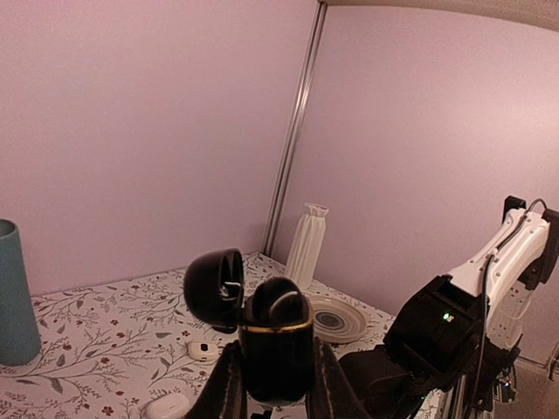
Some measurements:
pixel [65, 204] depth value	487 mm
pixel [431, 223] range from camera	746 mm
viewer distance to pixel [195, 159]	724 mm
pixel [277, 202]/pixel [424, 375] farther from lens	pixel [277, 202]
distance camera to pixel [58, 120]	430 mm
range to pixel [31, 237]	440 mm
